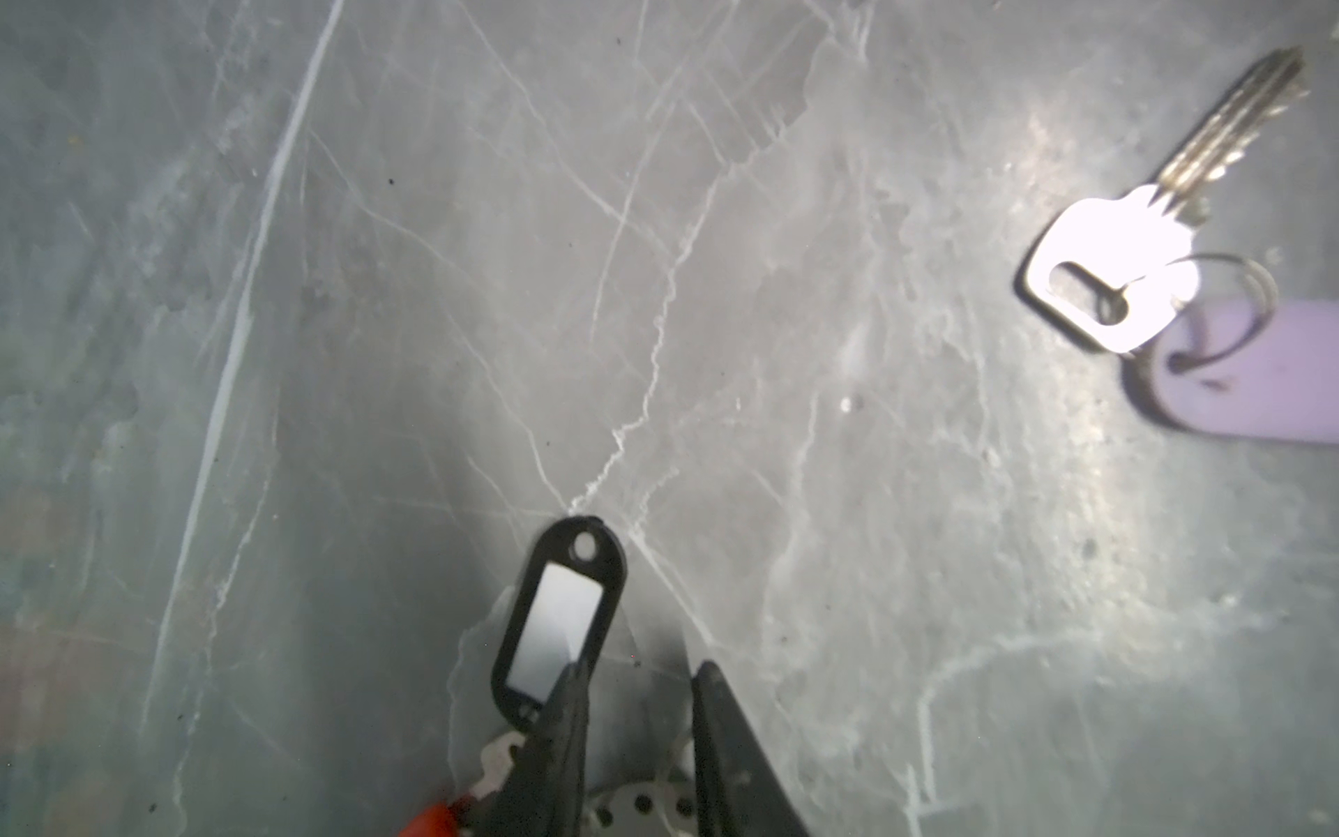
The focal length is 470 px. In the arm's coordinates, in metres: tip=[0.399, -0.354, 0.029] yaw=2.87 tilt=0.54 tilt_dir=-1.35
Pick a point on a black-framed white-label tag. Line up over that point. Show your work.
Black-framed white-label tag: at (555, 626)
Where the gripper would land: (637, 694)
Gap right in the image ~ -0.023 m
Gap up in the image ~ 0.007 m
Image right, in the arm's axes = (cos(yaw), sin(yaw)) = (cos(2.87), sin(2.87)) = (-0.963, 0.268)
Image up, in the arm's axes = (-sin(yaw), cos(yaw)) = (-0.268, -0.963)
Move = gap right * image right + gap up * image up = -0.023 * (-0.963, 0.268) + 0.007 * (-0.268, -0.963) = (0.020, -0.013) m
Target = tip + move = (0.399, -0.354) + (0.020, -0.013) = (0.419, -0.367) m
Length of the move = sqrt(0.020**2 + (-0.013)**2) = 0.024 m
Lined up already (within 0.02 m)? 0.024 >= 0.02, so no
